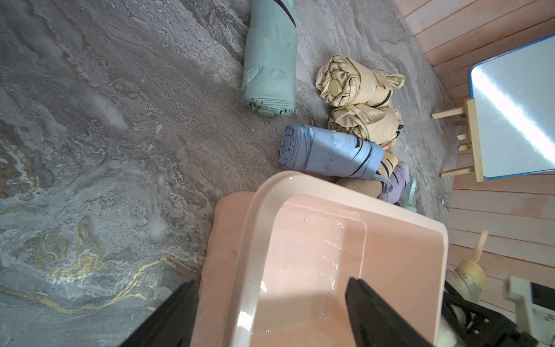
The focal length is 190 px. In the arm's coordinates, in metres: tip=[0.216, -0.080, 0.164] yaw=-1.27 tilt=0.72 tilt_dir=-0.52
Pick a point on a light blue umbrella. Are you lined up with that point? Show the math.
Light blue umbrella: at (268, 90)
Where the gripper would land if it went straight down: (246, 264)
Offset right in the image ≈ 0.068 m
Offset up in the image ≈ 0.143 m
Image right, in the arm's axes = (cos(yaw), sin(yaw)) = (cos(-1.27), sin(-1.27)) = (0.296, -0.955)
Image up, in the arm's axes = (-sin(yaw), cos(yaw)) = (0.955, 0.296)
Move = offset right × image right + offset up × image up = 0.068 × (0.296, -0.955) + 0.143 × (0.955, 0.296) = (0.157, -0.023) m
Target = tip + move = (0.216, -0.080) + (0.157, -0.023) = (0.373, -0.103) m
Distance to move = √(0.157² + (-0.023)²) = 0.159 m
Lined up (within 0.02 m)? 0.159 ≥ 0.02, so no
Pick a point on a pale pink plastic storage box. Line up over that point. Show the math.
Pale pink plastic storage box: at (303, 234)
Where the gripper would land if it went straight down: (246, 264)
Offset right in the image ≈ 0.143 m
Offset up in the image ≈ -0.028 m (measured parallel to the ground, though from here the point appears above the landing spot)
Image right, in the arm's axes = (cos(yaw), sin(yaw)) = (cos(-1.27), sin(-1.27)) = (0.296, -0.955)
Image up, in the arm's axes = (-sin(yaw), cos(yaw)) = (0.955, 0.296)
Move = offset right × image right + offset up × image up = 0.143 × (0.296, -0.955) + (-0.028) × (0.955, 0.296) = (0.016, -0.145) m
Target = tip + move = (0.216, -0.080) + (0.016, -0.145) = (0.232, -0.225) m
Distance to move = √(0.016² + (-0.145)²) = 0.146 m
Lined up before the move (within 0.02 m)? 0.146 ≥ 0.02, so no
